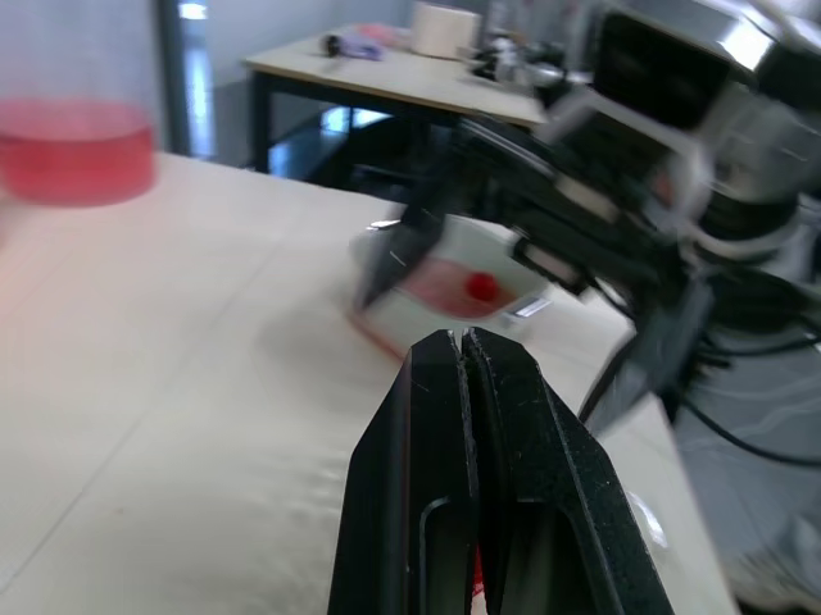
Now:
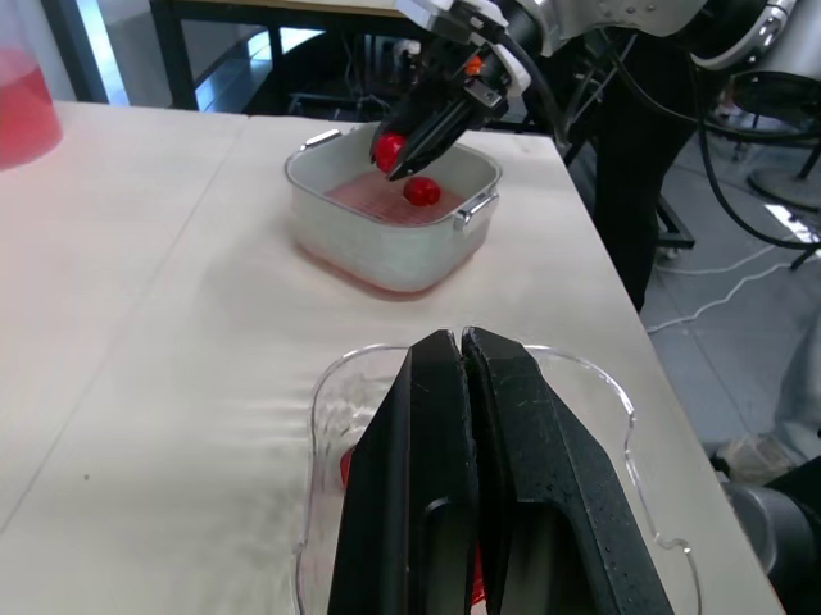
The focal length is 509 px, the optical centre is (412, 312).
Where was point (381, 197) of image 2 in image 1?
[438, 285]
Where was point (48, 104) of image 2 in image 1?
[149, 153]
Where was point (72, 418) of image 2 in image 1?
[120, 450]
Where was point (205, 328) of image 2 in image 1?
[254, 383]
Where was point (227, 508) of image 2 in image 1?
[249, 567]
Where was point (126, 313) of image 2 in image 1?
[184, 356]
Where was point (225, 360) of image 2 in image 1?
[267, 418]
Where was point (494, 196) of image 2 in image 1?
[549, 303]
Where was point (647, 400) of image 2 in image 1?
[675, 529]
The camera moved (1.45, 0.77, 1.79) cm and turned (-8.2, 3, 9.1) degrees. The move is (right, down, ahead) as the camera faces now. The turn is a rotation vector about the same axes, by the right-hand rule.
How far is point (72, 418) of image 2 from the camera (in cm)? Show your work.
Same point in image 1: (120, 450)
Lens distortion: small
Without the rotation = (120, 450) rotated by (8.2, -3, -9.1) degrees = (115, 423)
Disparity in x = 115 - 72 = 43 px
Pixels from centre = 115 - 412 = -297 px
Depth = (focal length * move right - pixels from centre * move ahead) / disparity = (509 * 1.45 - (-297) * 1.79) / 43 = (738.05 - (-531.63)) / 43 = 1269.68 / 43 = 29.5 cm
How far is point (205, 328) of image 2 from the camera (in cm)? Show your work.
Same point in image 1: (254, 383)
Lens distortion: small
Without the rotation = (254, 383) rotated by (8.2, -3, -9.1) degrees = (234, 337)
Disparity in x = 234 - 205 = 29 px
Pixels from centre = 234 - 412 = -178 px
Depth = (focal length * move right - pixels from centre * move ahead) / disparity = (509 * 1.45 - (-178) * 1.79) / 29 = (738.05 - (-318.62)) / 29 = 1056.67 / 29 = 36.4 cm
